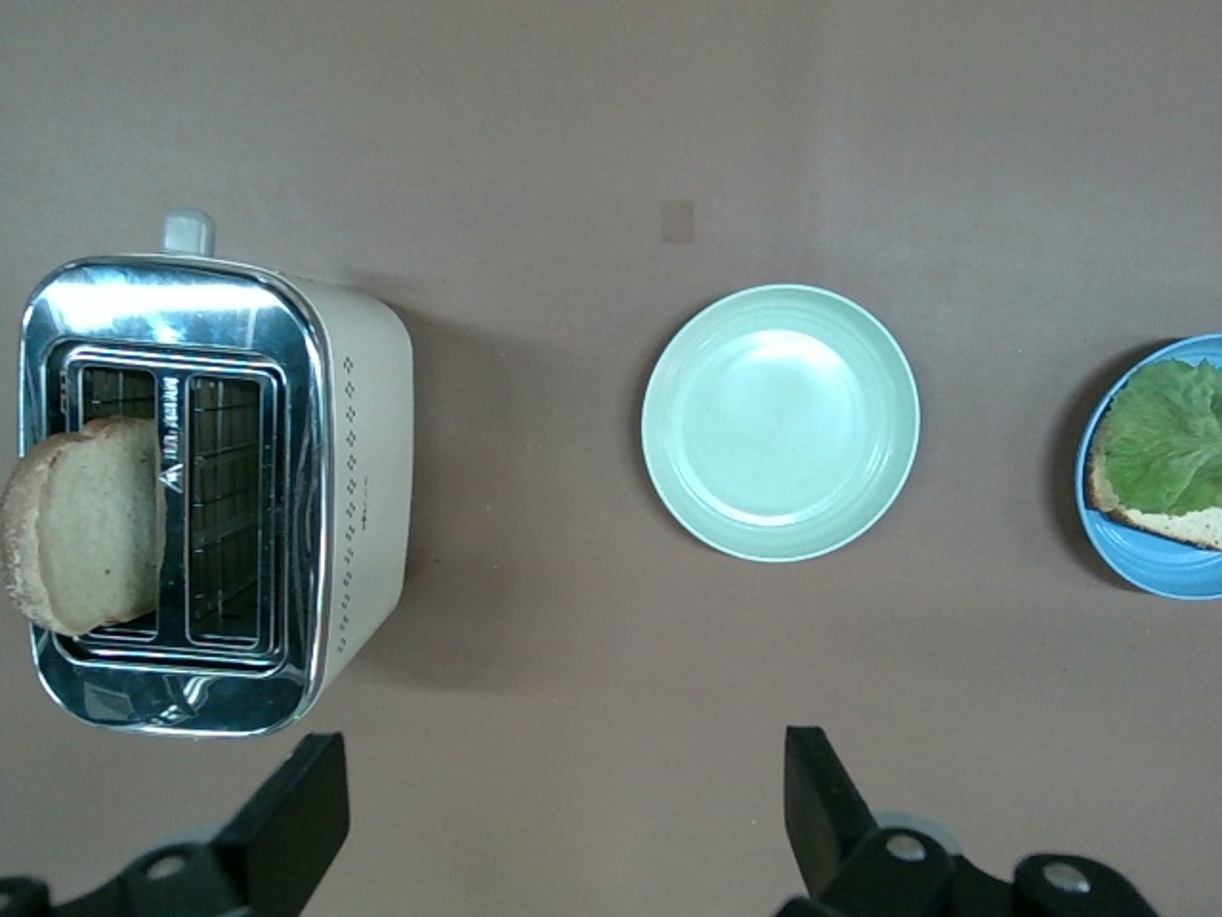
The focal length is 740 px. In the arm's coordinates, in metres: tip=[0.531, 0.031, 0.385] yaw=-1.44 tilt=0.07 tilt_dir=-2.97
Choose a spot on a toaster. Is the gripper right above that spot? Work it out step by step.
Toaster: pixel (270, 377)
Where the gripper would land: (601, 466)
Gap right in the image ≈ -0.157 m
Gap up in the image ≈ 0.077 m
Image right, in the arm's axes = (cos(yaw), sin(yaw)) = (cos(-1.44), sin(-1.44)) = (0.130, -0.991)
Image up, in the arm's axes = (-sin(yaw), cos(yaw)) = (0.991, 0.130)
Move = gap right × image right + gap up × image up = -0.157 × (0.130, -0.991) + 0.077 × (0.991, 0.130) = (0.056, 0.166) m
New position = tip + move = (0.531, 0.031) + (0.056, 0.166) = (0.587, 0.197) m
Distance to move = √(0.056² + 0.166²) = 0.175 m
Lined up (within 0.02 m)? 0.175 ≥ 0.02, so no
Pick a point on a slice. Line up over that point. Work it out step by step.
Slice: pixel (83, 507)
Where the gripper would land: (601, 466)
Gap right in the image ≈ -0.243 m
Gap up in the image ≈ 0.018 m (measured parallel to the ground, though from here the point appears below the landing spot)
Image right, in the arm's axes = (cos(yaw), sin(yaw)) = (cos(-1.44), sin(-1.44)) = (0.130, -0.991)
Image up, in the arm's axes = (-sin(yaw), cos(yaw)) = (0.991, 0.130)
Move = gap right × image right + gap up × image up = -0.243 × (0.130, -0.991) + 0.018 × (0.991, 0.130) = (-0.014, 0.243) m
New position = tip + move = (0.531, 0.031) + (-0.014, 0.243) = (0.517, 0.274) m
Distance to move = √((-0.014)² + 0.243²) = 0.243 m
Lined up before moving (within 0.02 m)? 0.243 ≥ 0.02, so no
